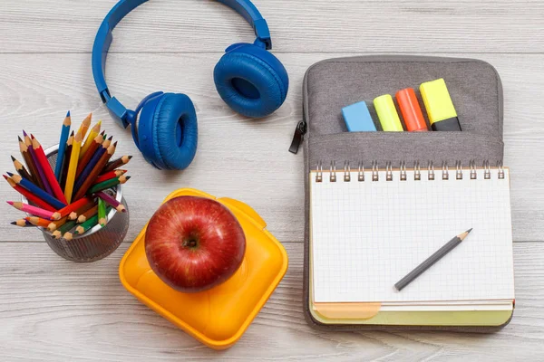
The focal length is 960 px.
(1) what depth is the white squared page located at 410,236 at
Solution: ~94.2 centimetres
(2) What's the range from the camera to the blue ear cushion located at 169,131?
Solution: ~92.9 centimetres
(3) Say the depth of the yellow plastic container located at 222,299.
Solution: ~90.9 centimetres
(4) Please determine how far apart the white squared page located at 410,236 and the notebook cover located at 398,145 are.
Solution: ~9.3 centimetres
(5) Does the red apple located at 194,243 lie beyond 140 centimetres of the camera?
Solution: no
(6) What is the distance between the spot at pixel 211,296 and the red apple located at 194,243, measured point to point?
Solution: ~7.5 centimetres
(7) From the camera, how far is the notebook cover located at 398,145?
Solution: ~96.2 centimetres
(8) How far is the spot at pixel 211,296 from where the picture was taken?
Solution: ~90.7 centimetres
